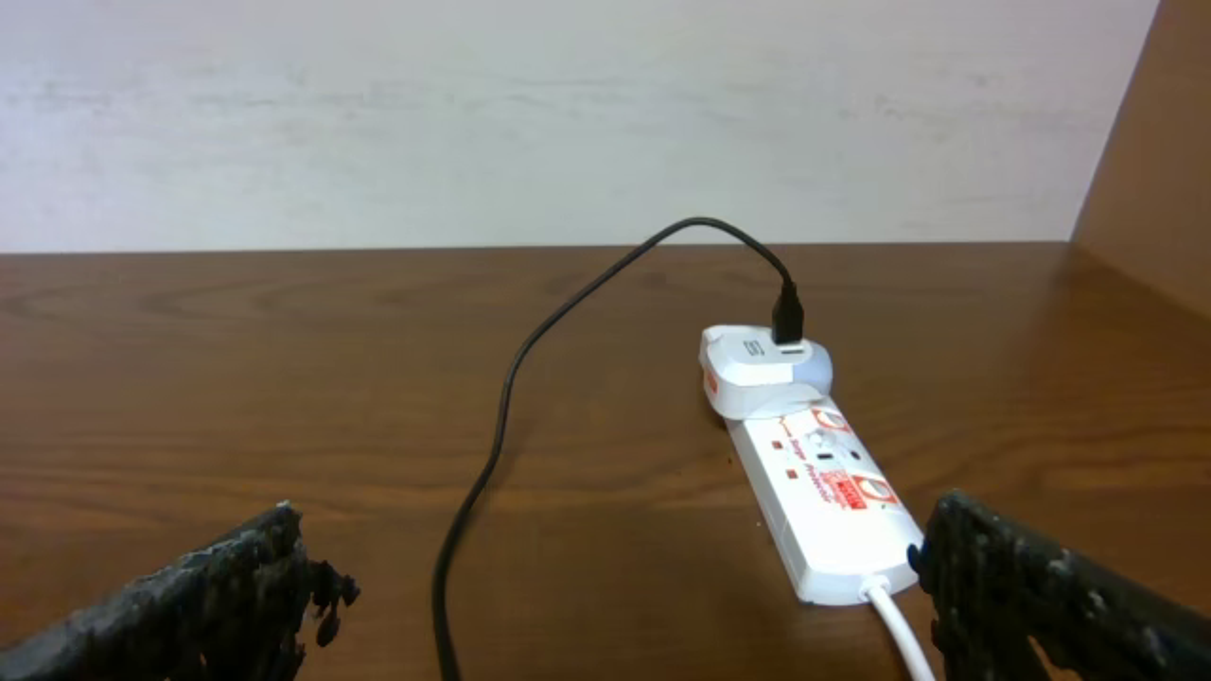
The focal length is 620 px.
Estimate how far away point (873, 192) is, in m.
0.62
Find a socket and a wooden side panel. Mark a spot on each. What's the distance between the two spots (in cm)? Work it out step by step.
Socket: at (818, 487), depth: about 30.5 cm
Wooden side panel: at (1145, 154), depth: about 56.3 cm
Difference in the image plane: about 46.6 cm
Depth difference = 56.3 - 30.5 = 25.8 cm
Total distance = sqrt(difference in the image plane^2 + depth difference^2) = sqrt(46.6^2 + 25.8^2) = 53.3 cm
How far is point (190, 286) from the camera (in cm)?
54.0
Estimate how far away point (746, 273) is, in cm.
57.6
